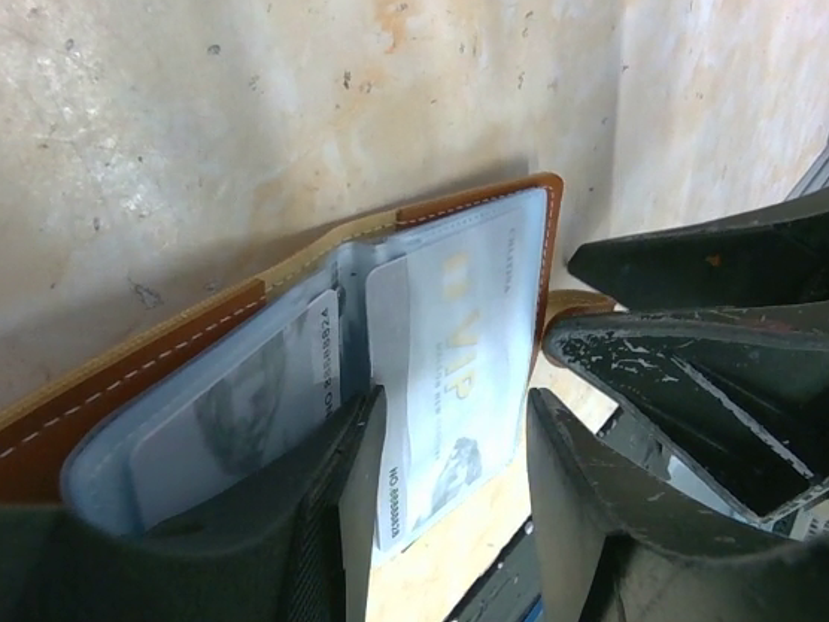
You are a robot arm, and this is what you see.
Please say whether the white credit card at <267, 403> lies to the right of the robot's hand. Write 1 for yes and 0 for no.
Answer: 0
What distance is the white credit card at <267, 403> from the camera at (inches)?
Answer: Seen from the camera, the white credit card at <267, 403> lies at a depth of 5 inches.
